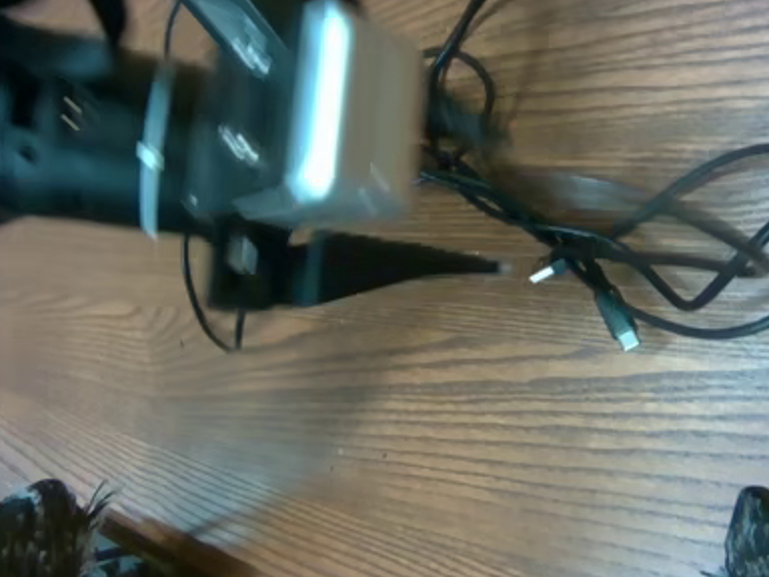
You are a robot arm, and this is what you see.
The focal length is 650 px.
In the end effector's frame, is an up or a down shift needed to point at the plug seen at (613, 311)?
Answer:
down
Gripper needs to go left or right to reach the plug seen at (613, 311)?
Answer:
right
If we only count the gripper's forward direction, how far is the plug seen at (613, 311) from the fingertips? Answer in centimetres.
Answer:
19.1 cm
